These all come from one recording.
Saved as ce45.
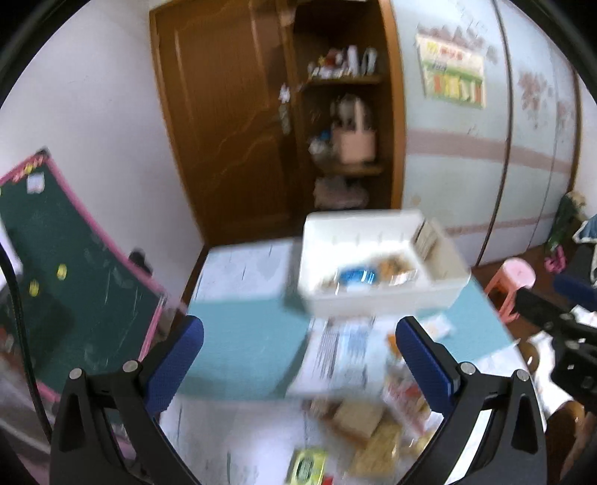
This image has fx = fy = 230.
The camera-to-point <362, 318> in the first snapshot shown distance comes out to 38.7cm.
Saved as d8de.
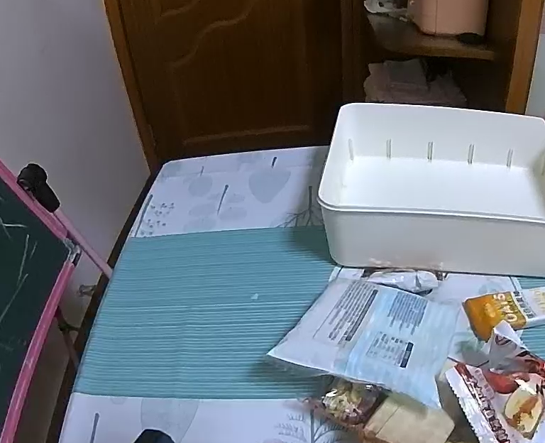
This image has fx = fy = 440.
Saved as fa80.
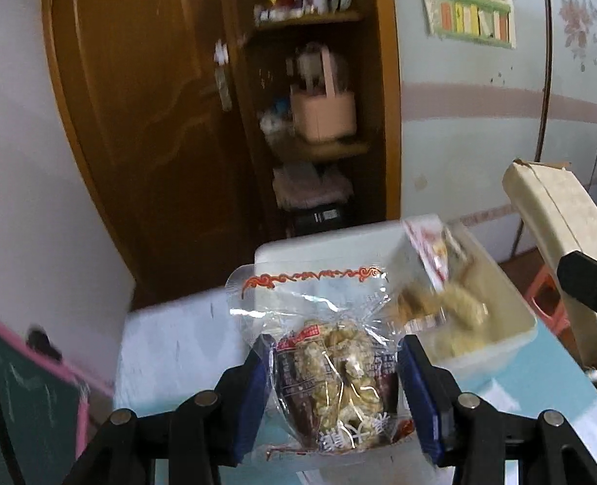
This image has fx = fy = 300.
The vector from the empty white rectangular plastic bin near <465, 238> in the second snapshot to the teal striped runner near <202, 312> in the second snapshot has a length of 27.2cm.
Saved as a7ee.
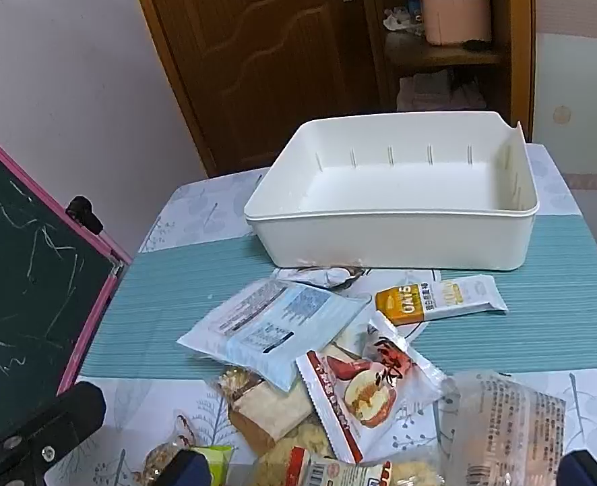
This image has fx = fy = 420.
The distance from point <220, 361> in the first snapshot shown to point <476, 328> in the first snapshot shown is 48.9cm.
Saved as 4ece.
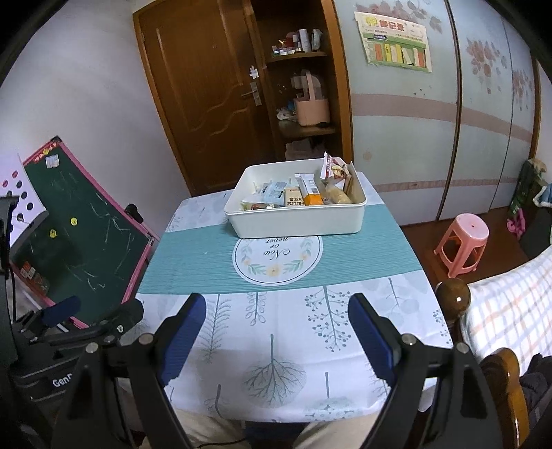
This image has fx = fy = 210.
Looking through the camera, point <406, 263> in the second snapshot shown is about 42.8cm away.
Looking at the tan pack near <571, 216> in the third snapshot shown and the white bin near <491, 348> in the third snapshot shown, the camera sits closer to the tan pack.
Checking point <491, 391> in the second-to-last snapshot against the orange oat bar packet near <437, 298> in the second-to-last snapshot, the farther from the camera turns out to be the orange oat bar packet near <437, 298> in the second-to-last snapshot.
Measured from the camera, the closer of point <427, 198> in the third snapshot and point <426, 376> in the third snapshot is point <426, 376> in the third snapshot.
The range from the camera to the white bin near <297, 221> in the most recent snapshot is 44.2cm.
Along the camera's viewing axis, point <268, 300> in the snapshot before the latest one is 40.9cm out.
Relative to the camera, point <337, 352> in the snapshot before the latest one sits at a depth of 36.2cm.
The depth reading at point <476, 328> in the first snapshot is 32.3cm.
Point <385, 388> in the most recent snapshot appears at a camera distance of 21.2cm.
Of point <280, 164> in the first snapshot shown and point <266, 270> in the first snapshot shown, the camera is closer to point <266, 270> in the first snapshot shown.
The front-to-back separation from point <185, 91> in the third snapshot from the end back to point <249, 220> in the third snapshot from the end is 42.7cm.
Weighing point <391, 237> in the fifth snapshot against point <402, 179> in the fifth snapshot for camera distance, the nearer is point <391, 237> in the fifth snapshot.
